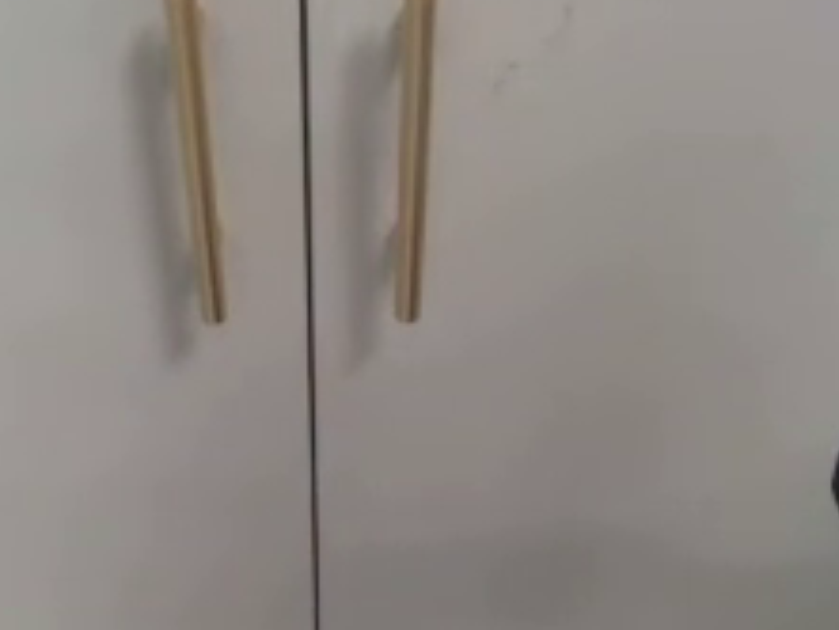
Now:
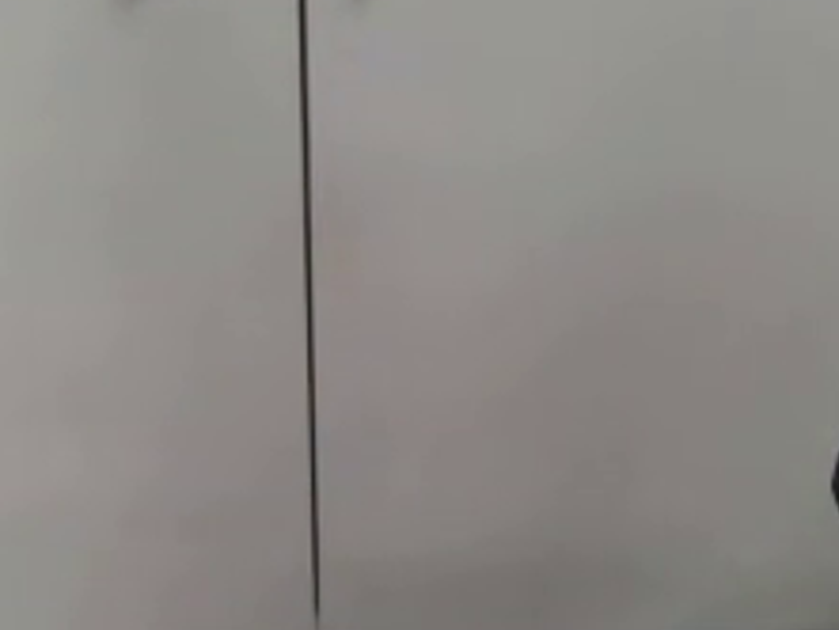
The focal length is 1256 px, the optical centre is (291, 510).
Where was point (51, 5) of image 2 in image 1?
[120, 367]
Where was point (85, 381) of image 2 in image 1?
[134, 604]
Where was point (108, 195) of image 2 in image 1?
[159, 483]
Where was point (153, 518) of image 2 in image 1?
out of view
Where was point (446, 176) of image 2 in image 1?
[430, 471]
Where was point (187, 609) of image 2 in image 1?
out of view
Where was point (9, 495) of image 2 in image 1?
out of view
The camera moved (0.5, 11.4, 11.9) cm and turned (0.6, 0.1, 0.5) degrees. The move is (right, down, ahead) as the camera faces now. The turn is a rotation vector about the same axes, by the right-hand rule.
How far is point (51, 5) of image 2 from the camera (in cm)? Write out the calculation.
Match in image 1: (120, 367)
Lens distortion: small
Corrected for the turn = (120, 367) rotated by (-0.6, -0.1, -0.5) degrees = (117, 382)
Disparity in y = 382 - 5 = 377 px
Pixels from centre = 382 - 510 = -128 px
Depth = (focal length × move down - pixels from centre × move ahead) / disparity = (1256 × 11.4 - (-128) × 11.9) / 377 = (14318.4 - (-1523.2)) / 377 = 15841.6 / 377 = 42.0 cm
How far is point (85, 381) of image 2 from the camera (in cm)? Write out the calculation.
Match in image 1: (134, 604)
Lens distortion: small
Corrected for the turn = (134, 604) rotated by (-0.6, -0.1, -0.5) degrees = (133, 619)
Disparity in y = 619 - 381 = 238 px
Pixels from centre = 619 - 510 = 109 px
Depth = (focal length × move down - pixels from centre × move ahead) / disparity = (1256 × 11.4 - 109 × 11.9) / 238 = (14318.4 - 1297.1) / 238 = 13021.3 / 238 = 54.7 cm
